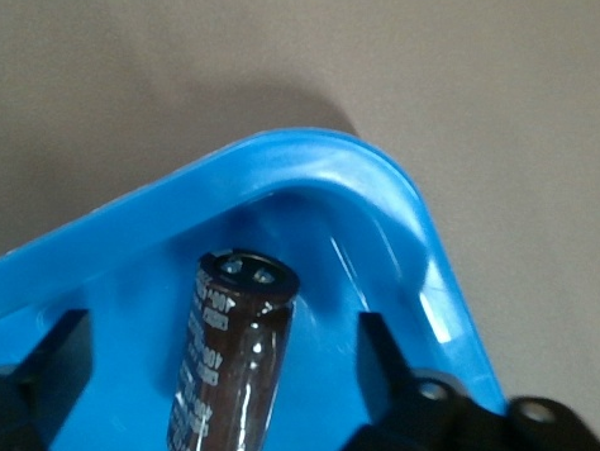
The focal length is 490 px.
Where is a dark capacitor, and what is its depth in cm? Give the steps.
Location: (232, 354)
Opposite edges: (183, 347), (282, 365)
Size in pixels = √((282 − 183)² + (365 − 347)²) = 101 px
Real size ≈ 2.8 cm
Depth = focal length × real size / size in pixels = 490 × 2.8 / 101 = 13.6 cm
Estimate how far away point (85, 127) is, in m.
0.145
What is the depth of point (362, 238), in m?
0.136
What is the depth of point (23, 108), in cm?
14.2
